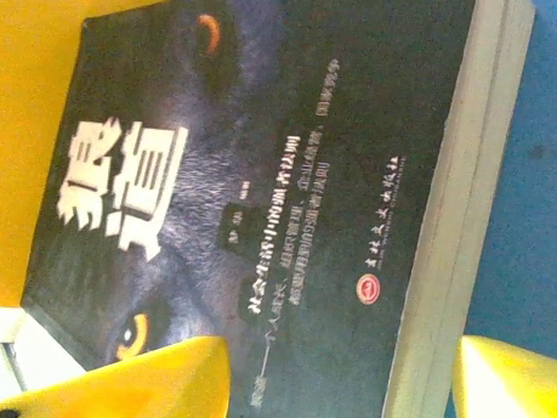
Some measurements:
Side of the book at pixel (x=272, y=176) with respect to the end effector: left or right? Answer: To grasp the book at pixel (x=272, y=176), the jaws have to slide left.
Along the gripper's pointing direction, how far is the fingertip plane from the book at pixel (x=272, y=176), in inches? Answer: Depth-wise, along the approach, the book at pixel (x=272, y=176) lies in front of the fingers by 2.0 inches.
